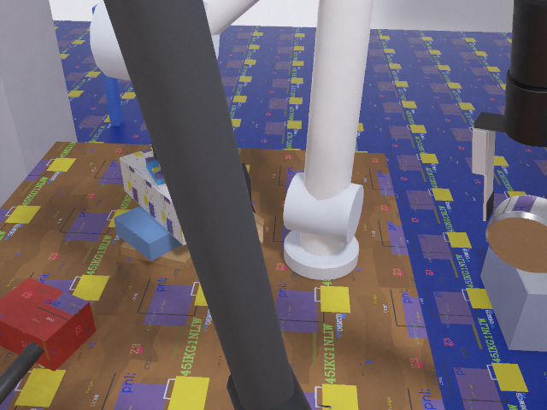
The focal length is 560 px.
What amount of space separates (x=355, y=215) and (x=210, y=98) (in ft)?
2.220

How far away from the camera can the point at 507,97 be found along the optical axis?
48.5 cm

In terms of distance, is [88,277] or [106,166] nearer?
[88,277]

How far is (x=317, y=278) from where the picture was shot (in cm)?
102.1

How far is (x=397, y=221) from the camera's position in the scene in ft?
3.900

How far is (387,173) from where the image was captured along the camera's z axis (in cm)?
135.9

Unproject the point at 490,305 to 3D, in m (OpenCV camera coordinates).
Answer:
(0.753, 0.349, 1.945)

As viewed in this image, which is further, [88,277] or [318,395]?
[88,277]

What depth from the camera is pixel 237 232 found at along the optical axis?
41.8cm

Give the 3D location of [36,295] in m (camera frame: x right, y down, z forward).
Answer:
(-0.376, 0.144, 0.888)

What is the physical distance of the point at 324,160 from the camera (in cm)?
93.6

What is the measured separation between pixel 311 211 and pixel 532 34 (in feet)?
1.898

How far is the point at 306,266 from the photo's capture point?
1.015 meters

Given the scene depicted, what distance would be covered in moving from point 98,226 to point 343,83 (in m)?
0.600

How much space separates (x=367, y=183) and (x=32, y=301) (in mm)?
773

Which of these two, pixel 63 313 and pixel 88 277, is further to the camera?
pixel 88 277

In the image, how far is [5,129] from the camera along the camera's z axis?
1890 millimetres
